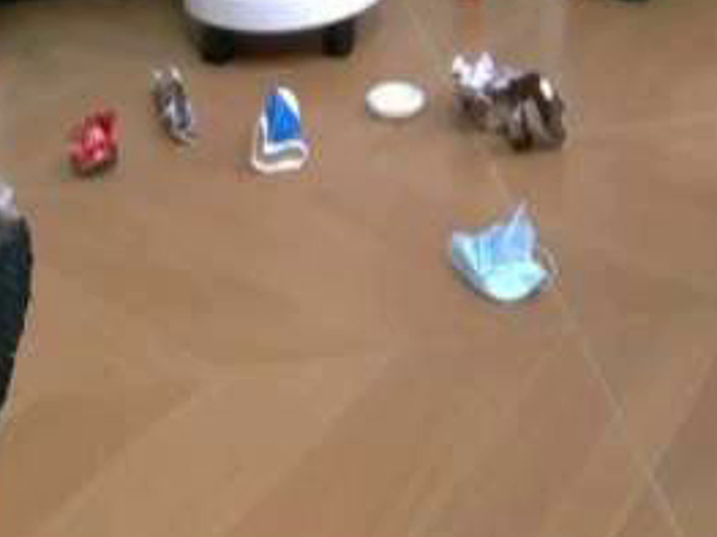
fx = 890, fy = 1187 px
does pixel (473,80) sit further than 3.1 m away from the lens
nope
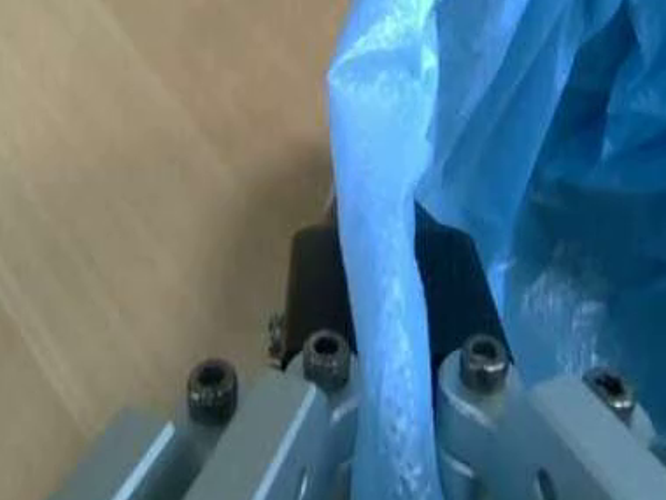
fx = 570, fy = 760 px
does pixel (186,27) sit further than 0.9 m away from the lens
nope
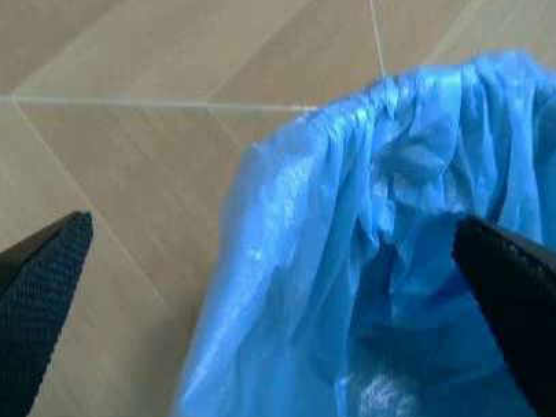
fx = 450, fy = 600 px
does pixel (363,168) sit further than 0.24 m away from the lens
nope
